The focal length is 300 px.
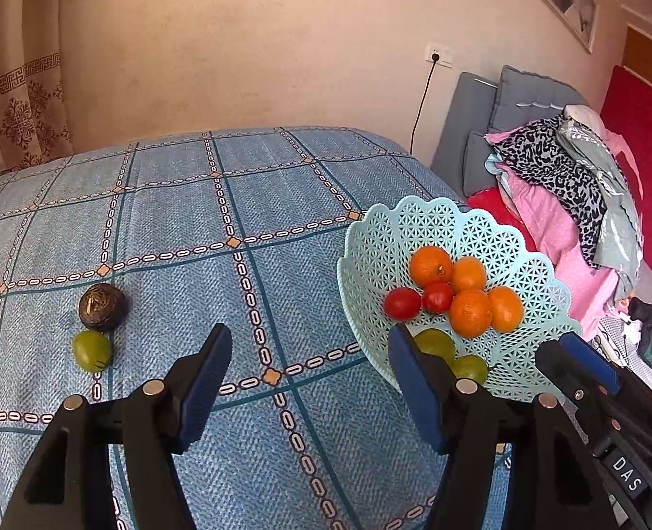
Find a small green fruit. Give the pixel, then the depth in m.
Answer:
(92,351), 0.141 m

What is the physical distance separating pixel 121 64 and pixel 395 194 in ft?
3.26

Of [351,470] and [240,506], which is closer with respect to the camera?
[240,506]

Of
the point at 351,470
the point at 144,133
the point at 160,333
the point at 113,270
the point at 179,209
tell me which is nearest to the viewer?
the point at 351,470

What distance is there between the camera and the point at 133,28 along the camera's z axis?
1.852 feet

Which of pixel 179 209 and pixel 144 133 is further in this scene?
pixel 144 133

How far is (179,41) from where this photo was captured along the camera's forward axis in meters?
0.68

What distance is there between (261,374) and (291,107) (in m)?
1.09

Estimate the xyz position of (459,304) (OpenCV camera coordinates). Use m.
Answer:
(0.102, 0.031, 0.210)

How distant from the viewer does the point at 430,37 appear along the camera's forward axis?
970 mm

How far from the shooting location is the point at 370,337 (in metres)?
0.17

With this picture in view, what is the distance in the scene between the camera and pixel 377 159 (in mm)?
409

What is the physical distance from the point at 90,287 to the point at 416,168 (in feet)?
1.44

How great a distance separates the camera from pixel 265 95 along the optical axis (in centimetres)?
95.3

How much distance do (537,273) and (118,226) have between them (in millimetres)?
414

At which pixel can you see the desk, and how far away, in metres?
(263, 179), 0.341 metres

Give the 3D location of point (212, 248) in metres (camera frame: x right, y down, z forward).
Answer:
(-0.101, -0.015, 0.250)

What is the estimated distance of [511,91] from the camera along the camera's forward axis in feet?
3.43

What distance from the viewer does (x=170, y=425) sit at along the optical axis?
6.1cm

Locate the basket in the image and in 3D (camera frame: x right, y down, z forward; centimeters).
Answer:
(374, 247), at (4.0, -1.5, 24.5)
